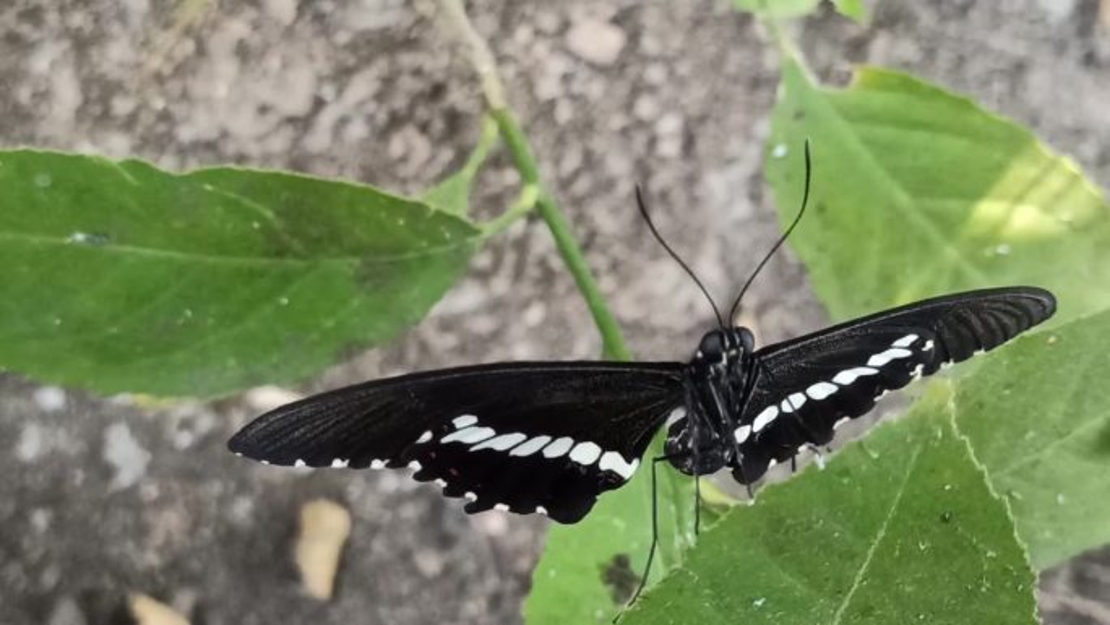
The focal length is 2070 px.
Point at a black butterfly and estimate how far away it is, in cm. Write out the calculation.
Pixel: (632, 405)
Edges: (236, 450), (1054, 307)
Apparent span = √((1054 - 236)² + (450 - 307)²) = 830 px
Actual span ≈ 9.7 cm
Distance = focal length × actual span / apparent span = 2070 × 9.7 / 830 = 24.2 cm
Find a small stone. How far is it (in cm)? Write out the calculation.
Pixel: (322, 546)
Edges: (315, 598), (326, 500)
Apparent span = √((326 - 315)² + (598 - 500)²) = 99 px
Actual span ≈ 1.5 cm
Distance = focal length × actual span / apparent span = 2070 × 1.5 / 99 = 31.4 cm
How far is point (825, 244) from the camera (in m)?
0.261
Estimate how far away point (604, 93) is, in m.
0.328
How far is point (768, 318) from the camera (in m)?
0.329
